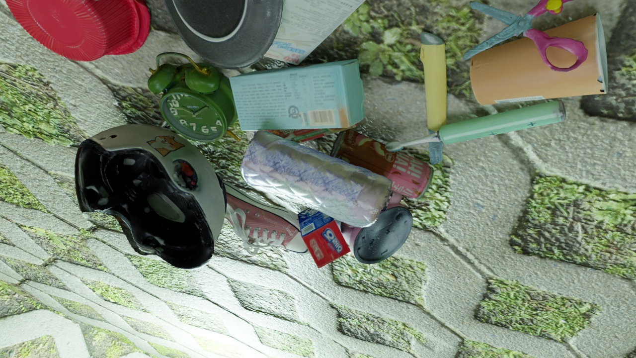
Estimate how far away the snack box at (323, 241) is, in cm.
74.5
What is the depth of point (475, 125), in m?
0.57
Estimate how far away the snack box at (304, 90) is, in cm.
58.8
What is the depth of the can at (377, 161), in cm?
67.4
